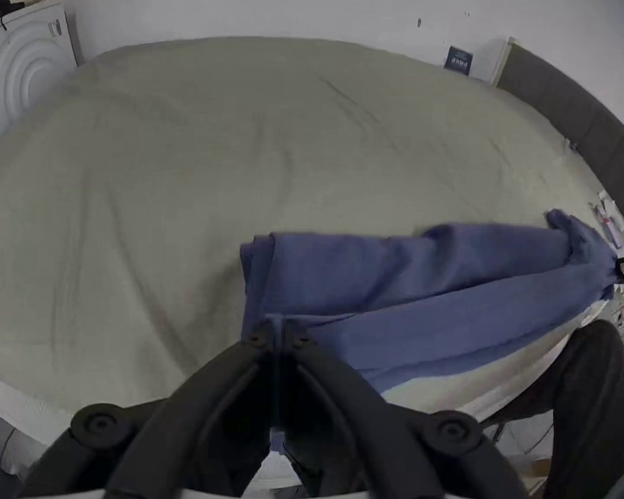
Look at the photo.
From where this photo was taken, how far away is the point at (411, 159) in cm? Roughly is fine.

~37 centimetres

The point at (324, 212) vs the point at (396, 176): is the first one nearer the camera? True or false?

true

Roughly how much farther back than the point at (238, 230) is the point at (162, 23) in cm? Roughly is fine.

~37 centimetres

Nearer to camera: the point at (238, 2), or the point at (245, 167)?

the point at (245, 167)

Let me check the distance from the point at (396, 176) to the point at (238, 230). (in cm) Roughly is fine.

~23 centimetres

